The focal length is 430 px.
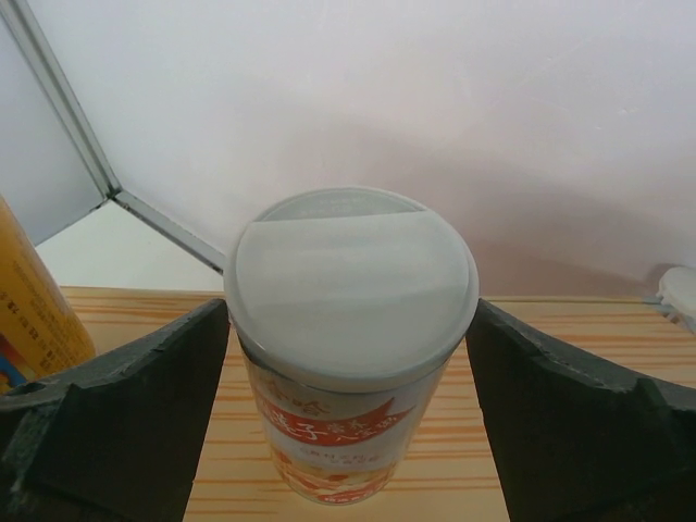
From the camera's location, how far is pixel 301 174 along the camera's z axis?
0.42m

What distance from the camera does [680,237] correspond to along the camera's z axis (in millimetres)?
254

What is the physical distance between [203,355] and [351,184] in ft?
0.94

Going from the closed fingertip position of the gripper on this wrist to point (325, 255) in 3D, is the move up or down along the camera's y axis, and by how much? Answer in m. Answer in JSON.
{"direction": "up", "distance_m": 0.018}

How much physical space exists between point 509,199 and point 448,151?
56 mm

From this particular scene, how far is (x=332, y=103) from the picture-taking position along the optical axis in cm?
34.4

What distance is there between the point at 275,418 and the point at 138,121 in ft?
1.84

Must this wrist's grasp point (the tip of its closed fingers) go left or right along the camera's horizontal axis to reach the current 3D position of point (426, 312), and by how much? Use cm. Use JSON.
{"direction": "right", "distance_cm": 1.9}

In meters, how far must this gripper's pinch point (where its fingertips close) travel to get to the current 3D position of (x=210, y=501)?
0.10

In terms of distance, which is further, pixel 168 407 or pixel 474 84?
pixel 474 84

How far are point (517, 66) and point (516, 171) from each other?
0.07 m

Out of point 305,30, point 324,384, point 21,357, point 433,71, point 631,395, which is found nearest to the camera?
point 631,395

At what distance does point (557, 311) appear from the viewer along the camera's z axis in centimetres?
24.8

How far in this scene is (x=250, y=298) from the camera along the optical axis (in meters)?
0.10

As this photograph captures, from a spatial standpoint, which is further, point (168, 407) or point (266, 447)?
point (266, 447)

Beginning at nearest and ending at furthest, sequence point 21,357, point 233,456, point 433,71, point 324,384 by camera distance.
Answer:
point 324,384 < point 21,357 < point 233,456 < point 433,71

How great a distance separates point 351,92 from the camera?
32.6 cm

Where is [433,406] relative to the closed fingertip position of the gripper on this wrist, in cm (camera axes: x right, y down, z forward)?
(4.2, 5.4, 5.8)

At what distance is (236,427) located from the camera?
196mm

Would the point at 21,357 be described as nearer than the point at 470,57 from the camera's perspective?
Yes

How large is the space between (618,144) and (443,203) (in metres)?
0.13

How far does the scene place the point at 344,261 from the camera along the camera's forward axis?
4.25 inches

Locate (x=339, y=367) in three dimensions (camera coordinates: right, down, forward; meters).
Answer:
(-0.002, 0.022, 0.090)

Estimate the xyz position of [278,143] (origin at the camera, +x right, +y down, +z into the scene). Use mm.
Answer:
(-71, -115, 415)

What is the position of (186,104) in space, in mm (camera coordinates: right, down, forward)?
(-184, -173, 470)

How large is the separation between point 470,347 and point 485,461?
0.263 ft

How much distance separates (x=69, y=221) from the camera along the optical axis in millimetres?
724
